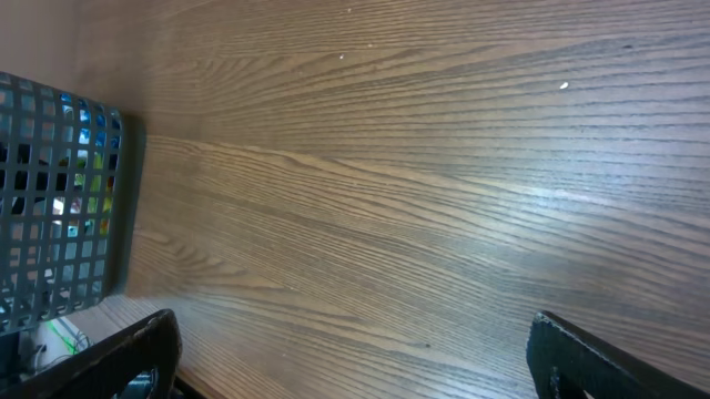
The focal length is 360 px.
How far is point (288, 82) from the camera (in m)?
0.451
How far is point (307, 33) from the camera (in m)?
0.437
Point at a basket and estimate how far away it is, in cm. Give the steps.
Location: (70, 162)
Endpoints: (72, 94), (72, 311)
Apparent size = 311 − 94 = 217 px
Physical size ≈ 35.7 cm
Distance = focal length × physical size / apparent size = 360 × 35.7 / 217 = 59.2 cm
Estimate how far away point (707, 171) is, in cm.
24.1
